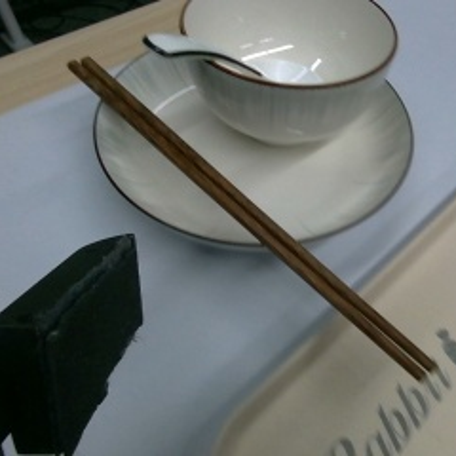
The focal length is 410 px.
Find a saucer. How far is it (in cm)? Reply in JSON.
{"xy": [320, 185], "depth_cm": 24.2}
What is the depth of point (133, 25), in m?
0.367
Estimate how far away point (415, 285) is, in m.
0.218
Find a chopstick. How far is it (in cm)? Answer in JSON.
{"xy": [390, 339], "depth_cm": 16.7}
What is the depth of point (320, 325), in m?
0.199
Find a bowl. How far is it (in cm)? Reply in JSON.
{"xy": [320, 42], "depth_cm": 25.6}
